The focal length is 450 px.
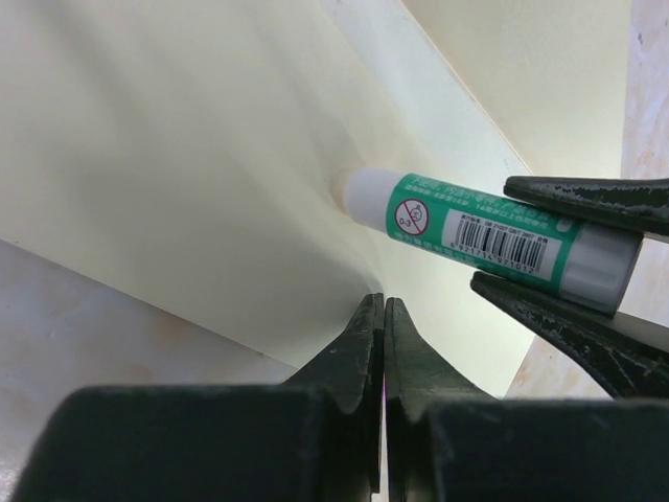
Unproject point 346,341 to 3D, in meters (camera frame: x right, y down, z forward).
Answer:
(0.003, 0.020, 0.102)

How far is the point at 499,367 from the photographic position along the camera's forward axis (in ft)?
0.635

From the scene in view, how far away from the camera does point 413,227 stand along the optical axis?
0.115m

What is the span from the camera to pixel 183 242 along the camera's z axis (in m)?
0.119

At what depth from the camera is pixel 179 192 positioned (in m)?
0.116

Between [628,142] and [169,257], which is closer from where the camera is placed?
[169,257]

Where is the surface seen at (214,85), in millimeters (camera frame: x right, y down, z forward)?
(-29, -41, 114)

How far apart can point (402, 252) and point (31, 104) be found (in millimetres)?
107

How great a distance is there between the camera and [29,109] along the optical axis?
9.8 cm

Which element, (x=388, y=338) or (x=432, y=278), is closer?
(x=388, y=338)

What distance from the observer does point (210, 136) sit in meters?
0.116

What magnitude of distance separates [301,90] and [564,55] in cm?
11.5

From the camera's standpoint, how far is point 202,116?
0.376 ft

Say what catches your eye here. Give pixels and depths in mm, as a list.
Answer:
- glue stick (485,235): 102 mm

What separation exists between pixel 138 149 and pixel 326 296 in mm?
67

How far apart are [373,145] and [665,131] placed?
0.198 metres

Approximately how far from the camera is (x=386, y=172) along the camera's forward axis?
0.420 feet

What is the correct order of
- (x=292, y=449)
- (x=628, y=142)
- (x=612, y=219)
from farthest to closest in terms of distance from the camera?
1. (x=628, y=142)
2. (x=612, y=219)
3. (x=292, y=449)
